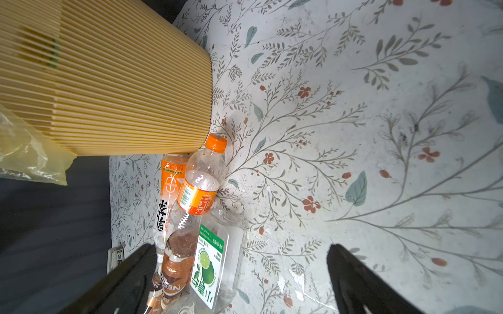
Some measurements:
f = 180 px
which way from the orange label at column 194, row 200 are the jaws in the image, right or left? right
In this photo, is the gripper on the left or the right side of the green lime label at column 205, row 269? right
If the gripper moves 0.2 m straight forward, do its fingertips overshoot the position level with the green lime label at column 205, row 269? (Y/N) Y
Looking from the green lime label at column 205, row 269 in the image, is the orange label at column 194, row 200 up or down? up
